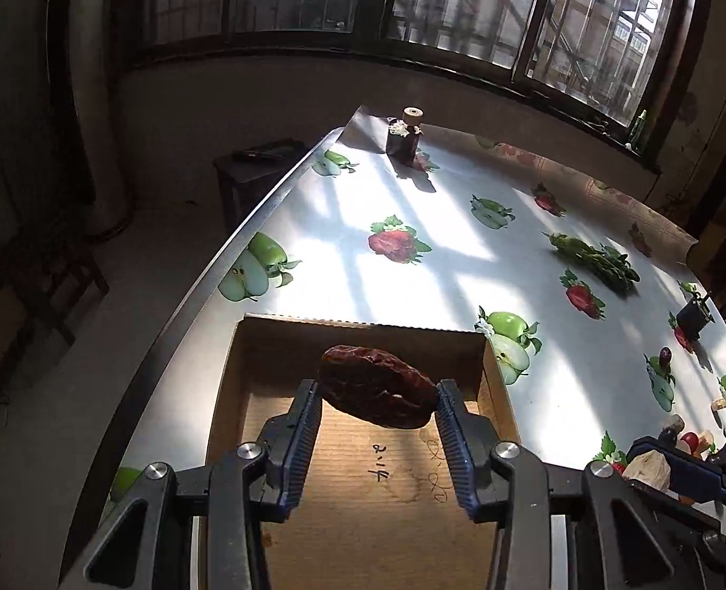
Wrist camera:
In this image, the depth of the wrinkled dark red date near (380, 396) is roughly 11.2 centimeters.
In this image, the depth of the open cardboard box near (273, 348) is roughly 25.4 centimeters.
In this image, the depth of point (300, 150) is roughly 113.8 centimeters.
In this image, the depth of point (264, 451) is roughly 7.8 centimeters.
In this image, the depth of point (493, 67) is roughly 98.7 centimeters.
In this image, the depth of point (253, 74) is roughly 107.1 centimeters.
